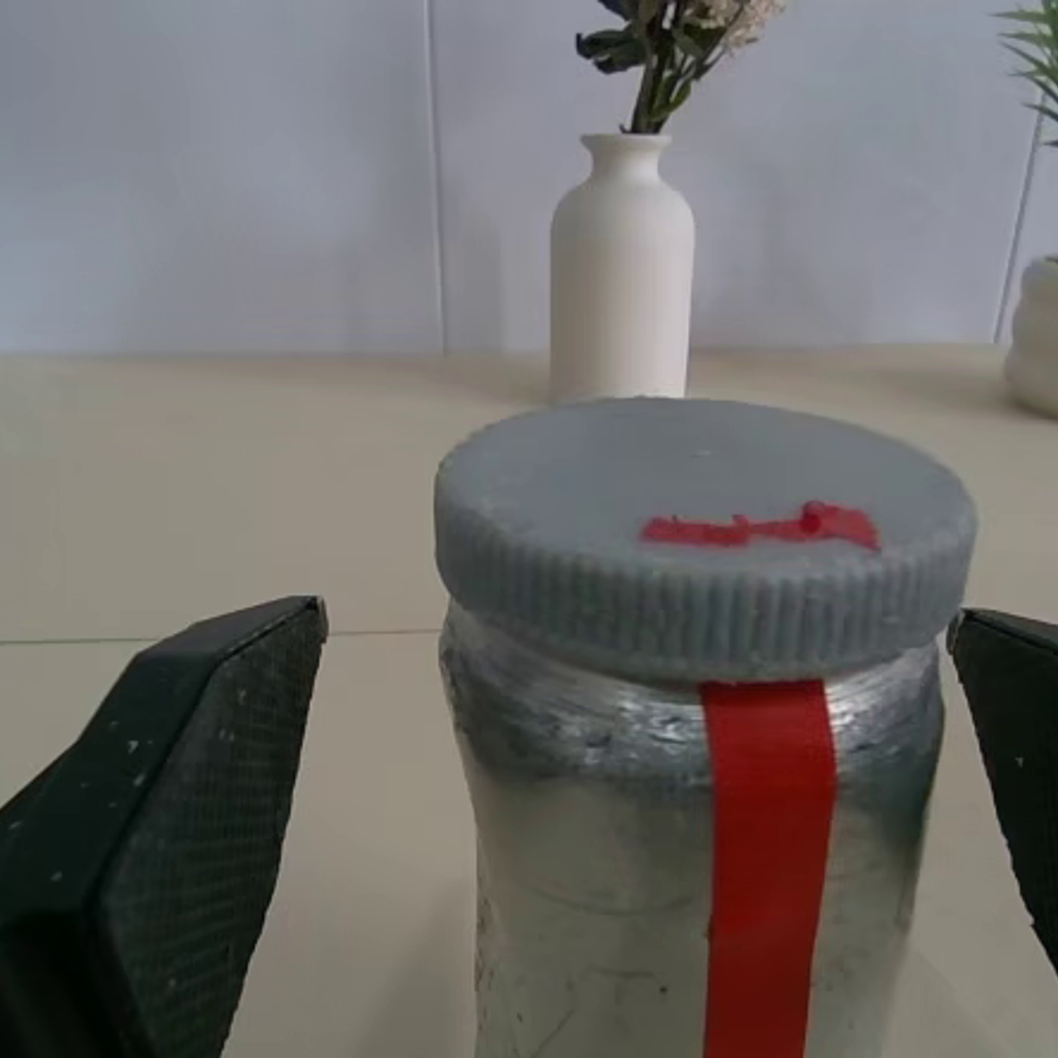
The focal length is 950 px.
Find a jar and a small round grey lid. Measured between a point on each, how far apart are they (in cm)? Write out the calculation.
Jar: at (706, 594), depth ~ 6.5 cm
Small round grey lid: at (685, 542), depth ~ 6.9 cm
Offset across the image ~ 0.4 cm
Depth offset = 6.9 - 6.5 = 0.4 cm
Total distance = sqrt(offset across the image**2 + depth offset**2) = sqrt(0.4**2 + 0.4**2) = 0.6 cm
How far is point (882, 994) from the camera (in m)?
0.091
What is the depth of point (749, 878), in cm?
7.3
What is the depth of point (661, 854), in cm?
7.2
